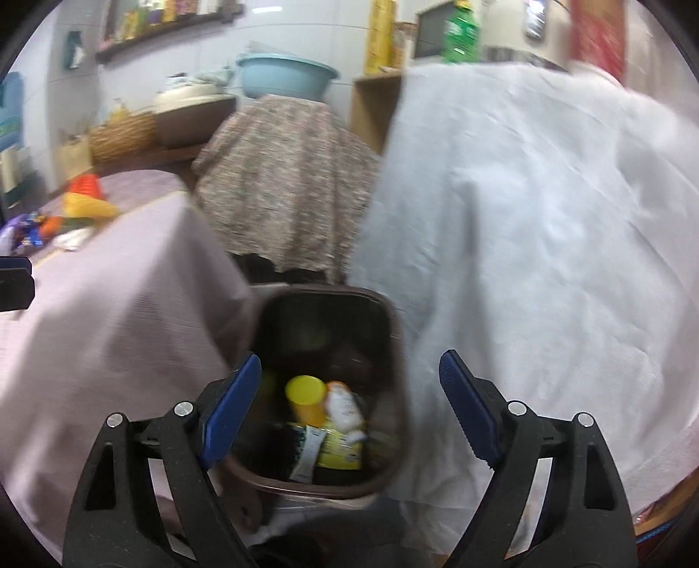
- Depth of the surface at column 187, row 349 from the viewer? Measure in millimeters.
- Around 228 mm.
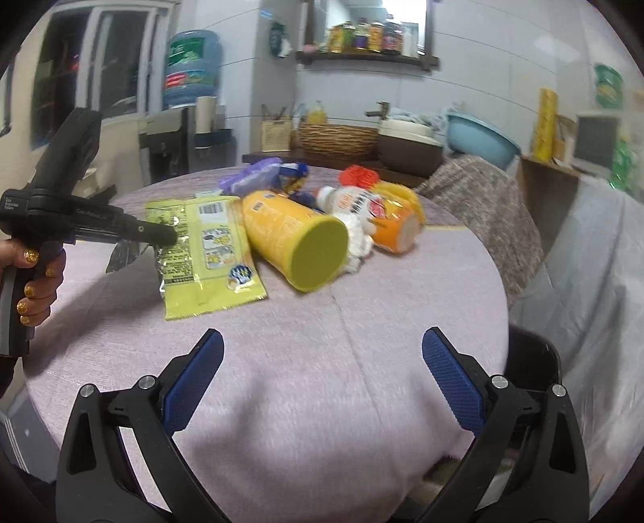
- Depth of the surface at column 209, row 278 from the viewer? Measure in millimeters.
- Around 204 mm.
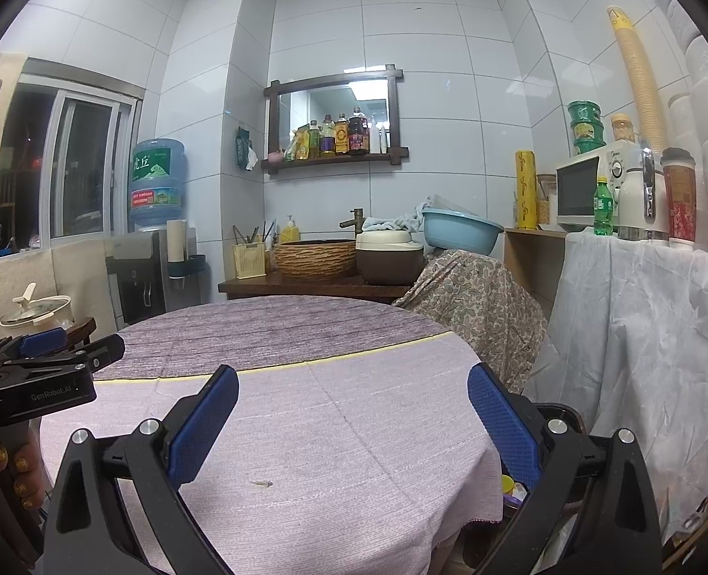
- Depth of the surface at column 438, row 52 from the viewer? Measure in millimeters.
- Around 1125 mm.
